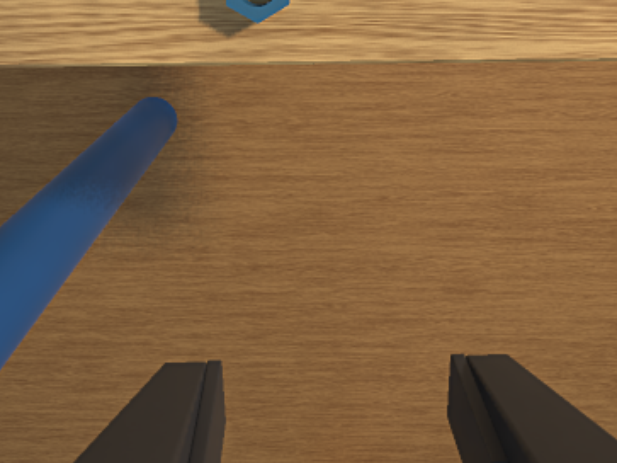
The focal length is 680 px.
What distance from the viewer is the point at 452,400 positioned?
113mm

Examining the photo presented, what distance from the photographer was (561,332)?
1.492 m

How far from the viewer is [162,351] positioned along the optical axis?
1510 millimetres

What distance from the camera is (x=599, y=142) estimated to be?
4.349 feet

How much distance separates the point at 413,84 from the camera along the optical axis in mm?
1280

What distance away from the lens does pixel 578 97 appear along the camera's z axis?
4.236ft

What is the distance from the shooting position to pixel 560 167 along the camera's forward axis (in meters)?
1.346
